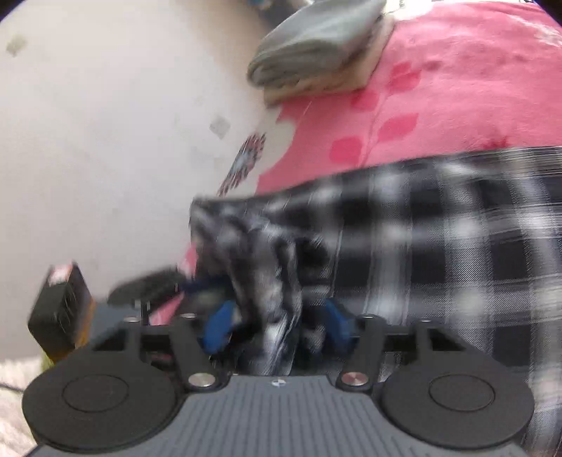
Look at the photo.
Input: Give the pixel coordinates of the white wall.
Output: (x=105, y=141)
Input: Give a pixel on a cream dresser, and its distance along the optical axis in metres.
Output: not in this picture
Input: Give an estimate of the distance between the spot at pixel (x=412, y=230) and the spot at pixel (x=292, y=77). Measure in metres.
Output: 0.309 m
Input: Taking depth into account, what's the distance between the spot at pixel (x=94, y=233) and the spot at pixel (x=340, y=390), in metres?
Output: 1.078 m
